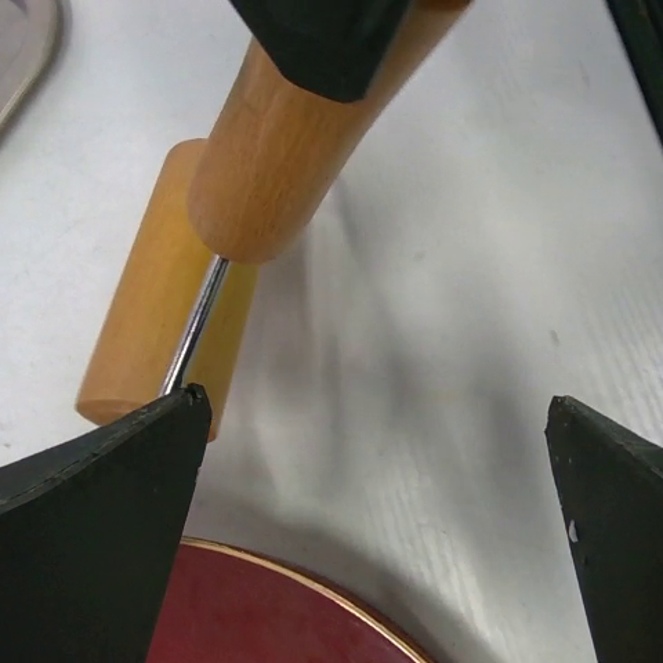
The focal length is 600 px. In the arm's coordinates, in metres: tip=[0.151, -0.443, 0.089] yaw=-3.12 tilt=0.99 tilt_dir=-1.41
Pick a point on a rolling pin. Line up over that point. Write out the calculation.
Rolling pin: at (245, 180)
Spot straight below the gripper: (424, 402)
Gap right in the picture ≈ -0.016 m
Gap up in the picture ≈ 0.045 m
Picture right, in the arm's axes = (cos(yaw), sin(yaw)) = (cos(-3.12), sin(-3.12)) = (-1.000, -0.022)
Picture up, in the arm's axes = (-sin(yaw), cos(yaw)) = (0.022, -1.000)
Move = gap right × picture right + gap up × picture up = -0.016 × (-1.000, -0.022) + 0.045 × (0.022, -1.000) = (0.017, -0.045) m
New position = tip + move = (0.151, -0.443) + (0.017, -0.045) = (0.168, -0.488) m
Length of the move = √(0.017² + (-0.045)²) = 0.048 m
Already lined up (within 0.02 m)? 0.048 ≥ 0.02, so no
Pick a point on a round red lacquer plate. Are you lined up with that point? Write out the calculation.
Round red lacquer plate: at (249, 611)
Spot straight below the gripper: (424, 402)
Gap right in the picture ≈ -0.068 m
Gap up in the picture ≈ -0.081 m
Picture right, in the arm's axes = (cos(yaw), sin(yaw)) = (cos(-3.12), sin(-3.12)) = (-1.000, -0.022)
Picture up, in the arm's axes = (-sin(yaw), cos(yaw)) = (0.022, -1.000)
Move = gap right × picture right + gap up × picture up = -0.068 × (-1.000, -0.022) + (-0.081) × (0.022, -1.000) = (0.066, 0.082) m
New position = tip + move = (0.151, -0.443) + (0.066, 0.082) = (0.217, -0.361) m
Length of the move = √(0.066² + 0.082²) = 0.105 m
Lined up (within 0.02 m)? 0.105 ≥ 0.02, so no
